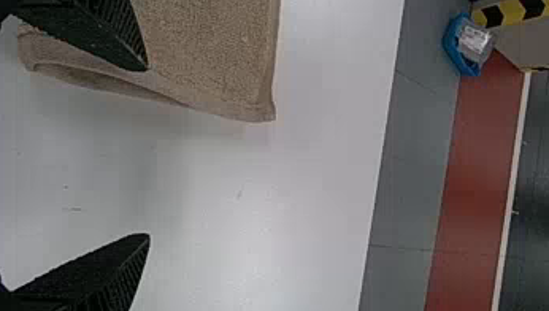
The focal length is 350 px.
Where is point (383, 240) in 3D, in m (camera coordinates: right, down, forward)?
(0.512, 0.400, 1.614)

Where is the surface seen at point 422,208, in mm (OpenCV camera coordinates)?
(775, 278, 1780)

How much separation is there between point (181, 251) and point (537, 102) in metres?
3.146

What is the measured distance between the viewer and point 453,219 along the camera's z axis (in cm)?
195.3

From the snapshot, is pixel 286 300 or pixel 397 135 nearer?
pixel 286 300

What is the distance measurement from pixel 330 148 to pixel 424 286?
1.822 metres

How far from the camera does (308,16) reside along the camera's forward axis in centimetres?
29.9

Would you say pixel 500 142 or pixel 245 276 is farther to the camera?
pixel 500 142

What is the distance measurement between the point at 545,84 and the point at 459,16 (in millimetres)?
1448

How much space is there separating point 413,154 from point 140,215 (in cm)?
167.7

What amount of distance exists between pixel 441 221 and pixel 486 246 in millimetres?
585

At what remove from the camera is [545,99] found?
8.700 feet

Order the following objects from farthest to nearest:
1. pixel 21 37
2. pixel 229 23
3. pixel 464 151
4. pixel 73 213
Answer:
pixel 464 151, pixel 229 23, pixel 73 213, pixel 21 37

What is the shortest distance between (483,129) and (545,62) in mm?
657

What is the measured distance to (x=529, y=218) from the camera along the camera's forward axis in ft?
8.377

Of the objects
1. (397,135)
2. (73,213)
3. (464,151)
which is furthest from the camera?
(464,151)

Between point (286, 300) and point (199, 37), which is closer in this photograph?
point (199, 37)

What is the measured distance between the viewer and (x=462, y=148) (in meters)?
1.981

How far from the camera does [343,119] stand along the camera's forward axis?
1.076 ft

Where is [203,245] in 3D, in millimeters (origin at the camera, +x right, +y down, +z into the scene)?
(-52, 66, 257)

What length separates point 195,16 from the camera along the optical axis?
229 mm

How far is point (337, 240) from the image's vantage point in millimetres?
332

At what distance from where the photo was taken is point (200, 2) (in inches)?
9.08
